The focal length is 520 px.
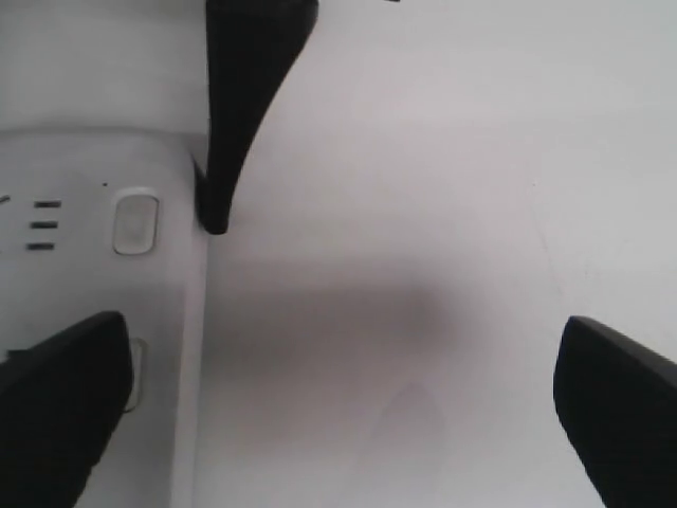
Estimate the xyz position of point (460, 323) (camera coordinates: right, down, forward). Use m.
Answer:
(0.040, 0.030, 0.169)

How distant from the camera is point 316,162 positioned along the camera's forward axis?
0.185 m

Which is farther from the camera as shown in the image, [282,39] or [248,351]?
[248,351]

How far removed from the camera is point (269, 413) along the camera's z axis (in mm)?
157

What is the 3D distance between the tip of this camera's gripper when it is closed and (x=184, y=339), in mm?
49

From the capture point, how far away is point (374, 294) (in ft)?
0.559

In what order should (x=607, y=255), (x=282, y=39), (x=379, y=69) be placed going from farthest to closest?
1. (x=379, y=69)
2. (x=607, y=255)
3. (x=282, y=39)

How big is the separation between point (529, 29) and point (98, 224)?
0.173 meters

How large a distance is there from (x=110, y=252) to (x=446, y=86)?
0.131 meters

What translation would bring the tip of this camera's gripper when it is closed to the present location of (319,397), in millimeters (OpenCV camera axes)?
(-7, 17, 39)

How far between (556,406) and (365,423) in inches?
2.28

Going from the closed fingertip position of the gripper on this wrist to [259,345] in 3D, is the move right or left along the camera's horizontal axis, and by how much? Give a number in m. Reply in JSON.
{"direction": "left", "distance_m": 0.026}

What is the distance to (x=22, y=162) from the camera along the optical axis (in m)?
0.153

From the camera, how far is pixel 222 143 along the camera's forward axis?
0.137 meters

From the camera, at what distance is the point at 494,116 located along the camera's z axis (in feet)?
0.637

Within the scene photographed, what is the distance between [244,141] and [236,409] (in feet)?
0.262

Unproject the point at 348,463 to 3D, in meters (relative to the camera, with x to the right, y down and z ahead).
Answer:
(0.003, 0.068, 0.154)

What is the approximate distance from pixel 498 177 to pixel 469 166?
0.036 feet

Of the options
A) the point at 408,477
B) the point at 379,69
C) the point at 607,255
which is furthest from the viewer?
the point at 379,69

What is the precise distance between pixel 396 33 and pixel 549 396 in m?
0.141

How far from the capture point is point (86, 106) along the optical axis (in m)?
0.187

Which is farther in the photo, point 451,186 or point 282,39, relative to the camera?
point 451,186

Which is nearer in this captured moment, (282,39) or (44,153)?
(282,39)

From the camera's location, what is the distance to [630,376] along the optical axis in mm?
94

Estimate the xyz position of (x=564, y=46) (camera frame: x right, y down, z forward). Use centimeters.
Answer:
(8.9, -7.3, 20.6)

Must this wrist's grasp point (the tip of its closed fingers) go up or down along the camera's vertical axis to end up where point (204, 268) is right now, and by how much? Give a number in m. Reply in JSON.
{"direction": "up", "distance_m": 0.022}

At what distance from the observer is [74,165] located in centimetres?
15.3
